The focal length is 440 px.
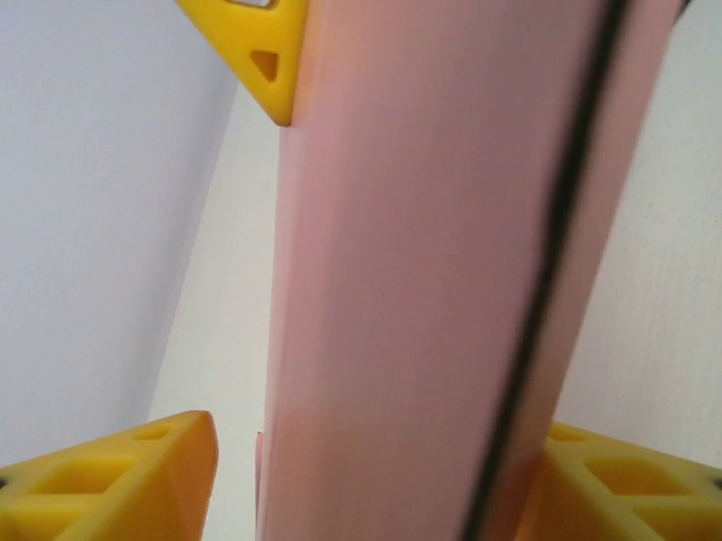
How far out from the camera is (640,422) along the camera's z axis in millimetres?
159

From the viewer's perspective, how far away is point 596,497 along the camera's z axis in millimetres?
60

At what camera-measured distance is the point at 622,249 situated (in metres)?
0.178

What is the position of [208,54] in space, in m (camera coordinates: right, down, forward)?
(-0.193, -0.280, 0.569)

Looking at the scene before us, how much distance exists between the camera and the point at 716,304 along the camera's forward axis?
0.495 feet

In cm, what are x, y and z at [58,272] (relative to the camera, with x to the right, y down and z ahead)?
(-32.8, 0.2, 48.0)

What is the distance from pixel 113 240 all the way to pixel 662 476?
1.842ft

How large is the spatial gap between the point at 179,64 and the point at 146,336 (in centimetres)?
34.0

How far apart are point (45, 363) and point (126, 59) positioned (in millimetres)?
355

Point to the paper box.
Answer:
(417,282)

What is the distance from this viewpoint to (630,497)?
6.1 cm

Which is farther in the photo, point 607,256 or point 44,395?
point 44,395

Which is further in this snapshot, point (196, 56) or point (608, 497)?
point (196, 56)

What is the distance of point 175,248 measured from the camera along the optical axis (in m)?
0.561

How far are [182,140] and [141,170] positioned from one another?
0.215 feet

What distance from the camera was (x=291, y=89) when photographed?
77 mm

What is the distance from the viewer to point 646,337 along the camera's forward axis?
164mm

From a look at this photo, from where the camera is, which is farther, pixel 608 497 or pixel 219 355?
pixel 219 355
